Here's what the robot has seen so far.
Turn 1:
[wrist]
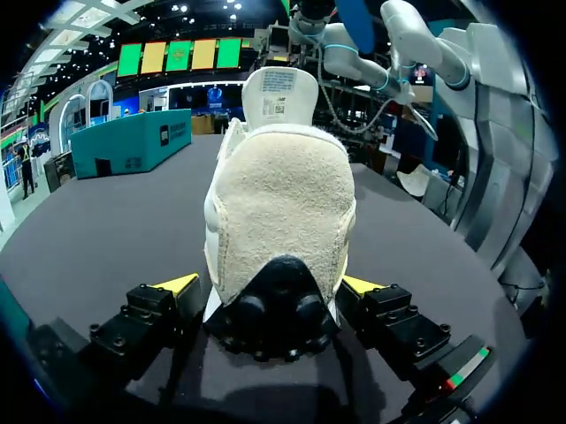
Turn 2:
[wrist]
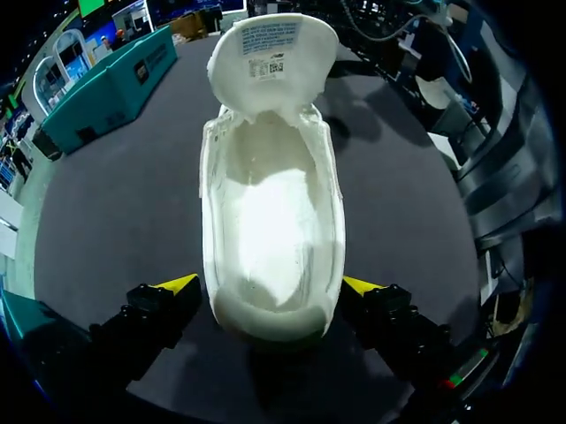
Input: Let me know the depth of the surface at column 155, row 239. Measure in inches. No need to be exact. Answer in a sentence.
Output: The distance between the lens and the surface at column 155, row 239 is 7 inches.
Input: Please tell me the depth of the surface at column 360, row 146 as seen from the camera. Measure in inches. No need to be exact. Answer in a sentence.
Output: The surface at column 360, row 146 lies at roughly 10 inches from the camera.
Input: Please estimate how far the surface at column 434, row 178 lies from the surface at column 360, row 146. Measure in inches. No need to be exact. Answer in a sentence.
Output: Between the surface at column 434, row 178 and the surface at column 360, row 146, the distance is 6 inches.
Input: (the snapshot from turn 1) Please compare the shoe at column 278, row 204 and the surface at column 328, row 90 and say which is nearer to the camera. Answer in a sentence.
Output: Measured from the camera, the closer of the shoe at column 278, row 204 and the surface at column 328, row 90 is the shoe at column 278, row 204.
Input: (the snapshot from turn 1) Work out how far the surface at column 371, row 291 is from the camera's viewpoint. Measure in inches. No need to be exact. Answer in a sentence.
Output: The camera's distance to the surface at column 371, row 291 comes out to 3 inches.
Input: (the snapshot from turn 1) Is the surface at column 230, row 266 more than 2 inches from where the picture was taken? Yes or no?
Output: Yes.
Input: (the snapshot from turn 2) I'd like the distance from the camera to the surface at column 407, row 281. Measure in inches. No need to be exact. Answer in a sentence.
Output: The distance from the camera to the surface at column 407, row 281 is 7 inches.
